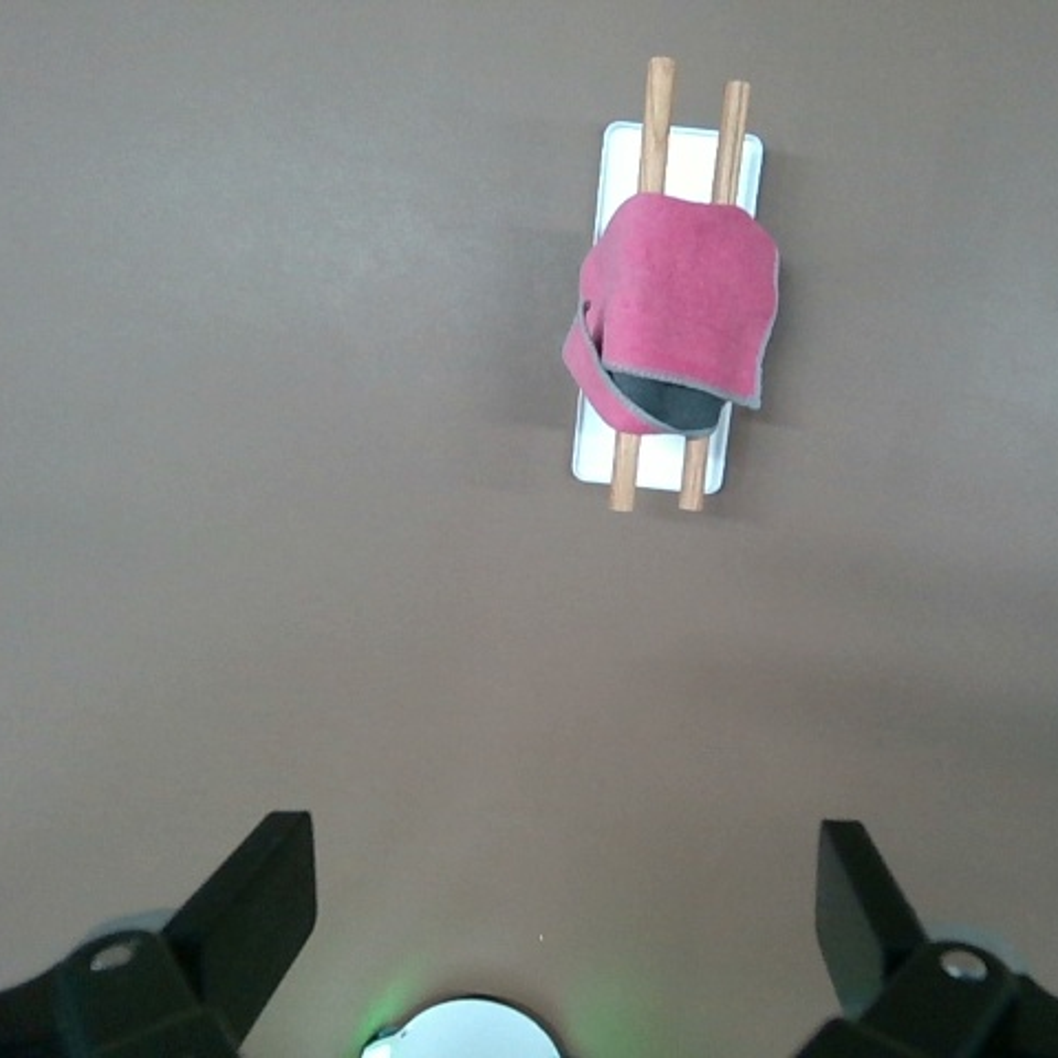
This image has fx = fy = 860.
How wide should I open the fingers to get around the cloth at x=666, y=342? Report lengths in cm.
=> 11.1 cm
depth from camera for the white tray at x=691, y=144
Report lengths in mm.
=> 559 mm
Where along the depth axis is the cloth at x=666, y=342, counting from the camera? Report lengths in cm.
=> 46.6 cm
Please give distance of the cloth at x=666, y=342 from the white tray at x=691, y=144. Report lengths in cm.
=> 18.0 cm
